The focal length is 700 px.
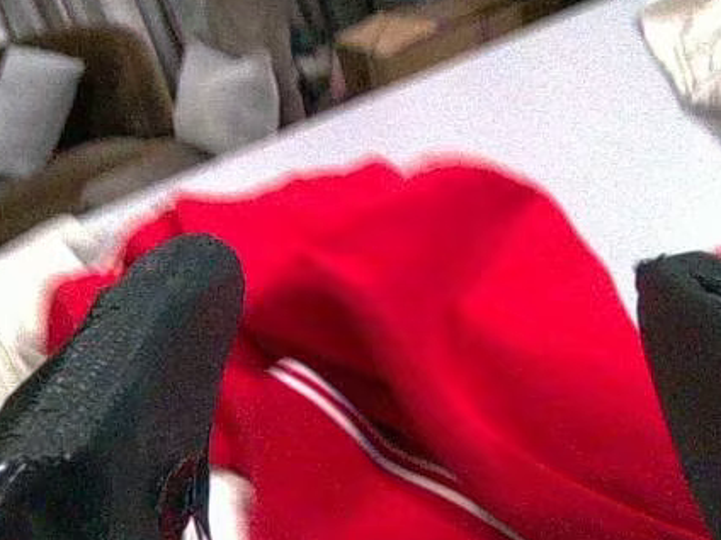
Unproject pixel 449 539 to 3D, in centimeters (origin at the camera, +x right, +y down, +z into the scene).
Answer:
(2.3, 6.8, 18.0)

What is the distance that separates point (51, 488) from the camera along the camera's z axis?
0.196ft

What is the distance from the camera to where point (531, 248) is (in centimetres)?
22.0

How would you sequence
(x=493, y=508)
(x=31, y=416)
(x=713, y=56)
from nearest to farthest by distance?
(x=31, y=416) < (x=493, y=508) < (x=713, y=56)

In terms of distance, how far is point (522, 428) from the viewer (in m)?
0.17

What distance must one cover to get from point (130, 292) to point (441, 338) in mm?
125

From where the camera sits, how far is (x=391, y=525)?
0.19 metres

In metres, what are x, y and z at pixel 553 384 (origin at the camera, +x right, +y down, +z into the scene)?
(0.048, 0.028, 0.172)

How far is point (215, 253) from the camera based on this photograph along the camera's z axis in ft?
0.31

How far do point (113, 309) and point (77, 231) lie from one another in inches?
13.87

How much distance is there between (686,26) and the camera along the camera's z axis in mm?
591

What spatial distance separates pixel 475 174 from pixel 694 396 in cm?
14.1

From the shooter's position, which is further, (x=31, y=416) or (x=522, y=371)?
(x=522, y=371)

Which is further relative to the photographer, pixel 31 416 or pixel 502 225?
pixel 502 225

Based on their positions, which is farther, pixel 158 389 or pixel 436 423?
pixel 436 423

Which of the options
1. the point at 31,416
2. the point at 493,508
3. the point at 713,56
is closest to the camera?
the point at 31,416

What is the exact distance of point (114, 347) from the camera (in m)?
0.07

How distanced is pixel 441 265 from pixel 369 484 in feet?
0.21

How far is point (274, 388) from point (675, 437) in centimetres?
12.7

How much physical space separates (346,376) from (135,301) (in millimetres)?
128

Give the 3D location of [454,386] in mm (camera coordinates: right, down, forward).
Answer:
(25, 30, 185)

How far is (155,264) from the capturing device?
0.09m

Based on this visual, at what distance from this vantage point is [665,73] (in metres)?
0.55
